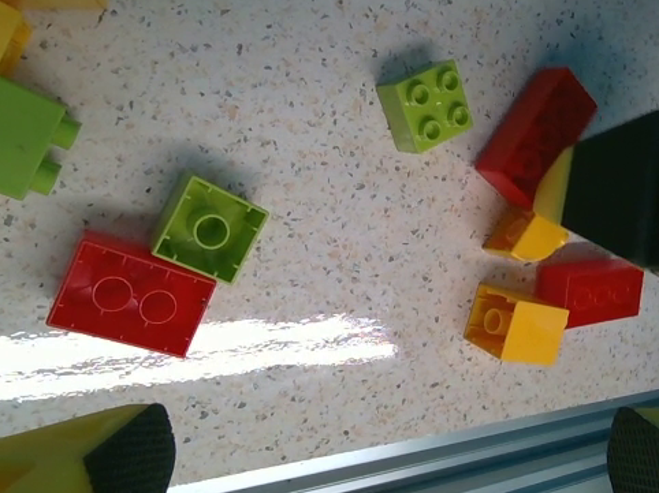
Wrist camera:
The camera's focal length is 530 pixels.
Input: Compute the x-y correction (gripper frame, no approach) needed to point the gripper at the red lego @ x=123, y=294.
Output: left: 9.4 centimeters, then down: 3.0 centimeters
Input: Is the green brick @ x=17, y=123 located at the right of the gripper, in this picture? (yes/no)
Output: no
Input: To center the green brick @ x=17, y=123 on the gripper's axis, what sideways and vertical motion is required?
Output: left: 10.9 centimeters, then up: 3.3 centimeters
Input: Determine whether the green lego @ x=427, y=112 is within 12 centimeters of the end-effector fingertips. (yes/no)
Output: no
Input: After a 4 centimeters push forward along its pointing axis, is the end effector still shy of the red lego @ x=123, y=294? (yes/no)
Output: yes
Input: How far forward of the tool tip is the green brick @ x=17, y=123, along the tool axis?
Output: 8.2 centimeters
